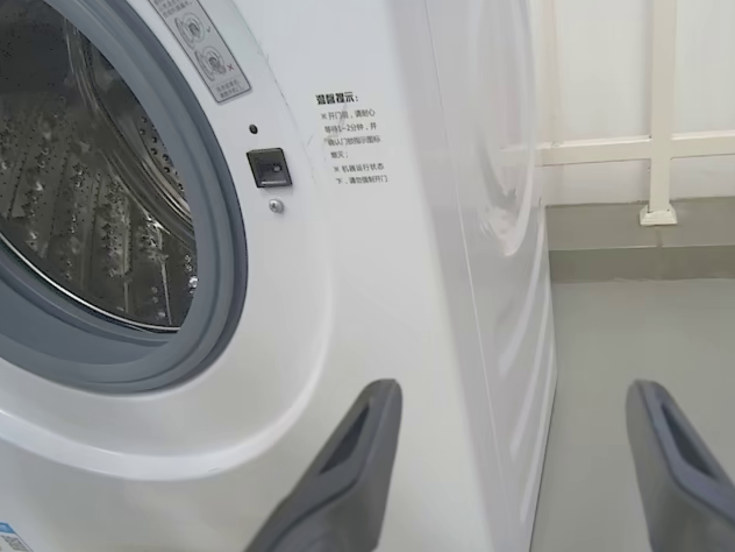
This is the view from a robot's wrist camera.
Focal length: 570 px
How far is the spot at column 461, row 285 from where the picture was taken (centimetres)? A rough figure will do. About 34 centimetres
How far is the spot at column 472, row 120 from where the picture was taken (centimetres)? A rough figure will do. About 35 centimetres
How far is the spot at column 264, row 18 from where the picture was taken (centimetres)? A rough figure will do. About 28 centimetres
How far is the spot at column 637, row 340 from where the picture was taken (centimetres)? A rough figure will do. About 82 centimetres
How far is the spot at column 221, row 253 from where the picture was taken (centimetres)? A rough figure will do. About 38 centimetres
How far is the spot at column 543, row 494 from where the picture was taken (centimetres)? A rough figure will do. About 62 centimetres
